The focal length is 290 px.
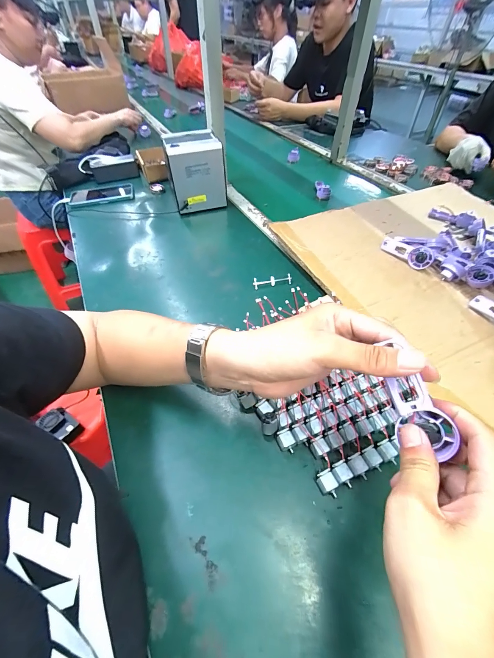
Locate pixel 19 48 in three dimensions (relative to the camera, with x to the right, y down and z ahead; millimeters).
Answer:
(-747, -919, 945)

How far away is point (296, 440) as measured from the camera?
0.341 metres

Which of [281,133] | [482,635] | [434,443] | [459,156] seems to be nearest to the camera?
[482,635]

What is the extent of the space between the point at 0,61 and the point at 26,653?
1448mm

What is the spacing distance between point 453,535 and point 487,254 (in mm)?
560

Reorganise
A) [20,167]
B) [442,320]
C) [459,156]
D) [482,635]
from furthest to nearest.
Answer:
1. [20,167]
2. [459,156]
3. [442,320]
4. [482,635]

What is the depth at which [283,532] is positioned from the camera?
29.4 centimetres

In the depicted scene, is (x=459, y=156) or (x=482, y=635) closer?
(x=482, y=635)

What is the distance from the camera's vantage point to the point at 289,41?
6.233 feet

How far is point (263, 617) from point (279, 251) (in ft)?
1.808

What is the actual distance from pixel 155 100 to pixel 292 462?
2.120 metres

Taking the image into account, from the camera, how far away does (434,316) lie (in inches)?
18.40

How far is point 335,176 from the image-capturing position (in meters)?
0.945

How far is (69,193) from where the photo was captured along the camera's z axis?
80.3 cm

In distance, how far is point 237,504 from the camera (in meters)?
0.314

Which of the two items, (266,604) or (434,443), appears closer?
(434,443)

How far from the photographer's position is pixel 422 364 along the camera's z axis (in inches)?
7.73

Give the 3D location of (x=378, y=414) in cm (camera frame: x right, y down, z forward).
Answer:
(16.2, 10.6, 35.6)

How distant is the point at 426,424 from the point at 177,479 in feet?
0.860

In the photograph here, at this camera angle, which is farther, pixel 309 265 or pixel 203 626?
pixel 309 265

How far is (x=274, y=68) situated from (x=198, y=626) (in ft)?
8.647

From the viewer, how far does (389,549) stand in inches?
6.40

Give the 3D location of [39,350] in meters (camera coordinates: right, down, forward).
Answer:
(-0.195, 0.020, 0.270)
